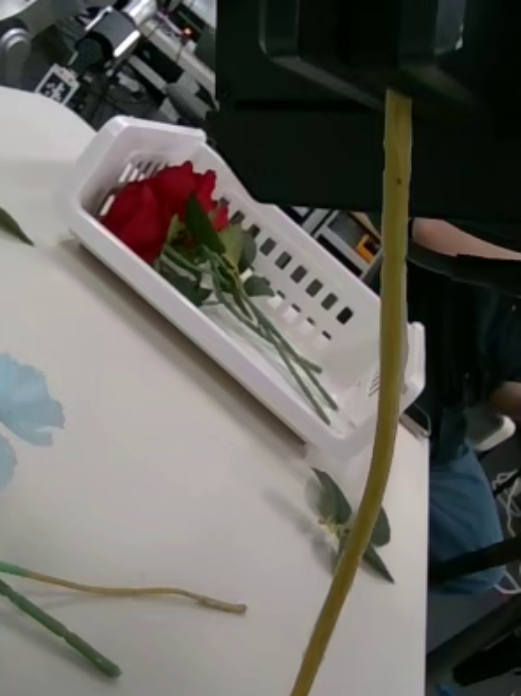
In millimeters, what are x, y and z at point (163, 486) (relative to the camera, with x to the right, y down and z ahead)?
(-65, 93, 456)

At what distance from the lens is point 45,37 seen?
1.99 metres

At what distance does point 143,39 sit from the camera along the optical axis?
2.07 meters

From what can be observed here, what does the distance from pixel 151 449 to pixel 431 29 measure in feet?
1.38

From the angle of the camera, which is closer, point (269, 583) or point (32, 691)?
point (32, 691)

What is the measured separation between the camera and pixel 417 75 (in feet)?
0.30

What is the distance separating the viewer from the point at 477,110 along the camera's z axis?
0.365 feet

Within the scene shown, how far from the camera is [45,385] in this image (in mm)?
248

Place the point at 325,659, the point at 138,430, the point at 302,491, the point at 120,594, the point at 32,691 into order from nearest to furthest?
the point at 32,691 < the point at 120,594 < the point at 325,659 < the point at 138,430 < the point at 302,491

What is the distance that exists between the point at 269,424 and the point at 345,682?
0.867 ft

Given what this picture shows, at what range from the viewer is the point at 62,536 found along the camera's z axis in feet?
1.18

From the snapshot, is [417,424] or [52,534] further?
[417,424]

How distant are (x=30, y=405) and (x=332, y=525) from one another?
0.37 meters

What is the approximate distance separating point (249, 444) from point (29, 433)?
34.5cm

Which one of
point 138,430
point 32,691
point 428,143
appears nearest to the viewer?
point 428,143

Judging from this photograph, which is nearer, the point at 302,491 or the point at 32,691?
the point at 32,691

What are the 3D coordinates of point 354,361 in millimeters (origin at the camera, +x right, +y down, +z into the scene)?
(111, 17, 840)

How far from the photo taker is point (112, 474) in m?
0.43

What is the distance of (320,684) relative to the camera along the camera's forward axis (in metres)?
0.41

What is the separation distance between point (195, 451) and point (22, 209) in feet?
0.97

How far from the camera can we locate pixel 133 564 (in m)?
0.38

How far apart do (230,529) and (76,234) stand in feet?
1.02

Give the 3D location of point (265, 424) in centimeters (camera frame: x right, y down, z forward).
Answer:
(0.4, 7.2, 63.9)
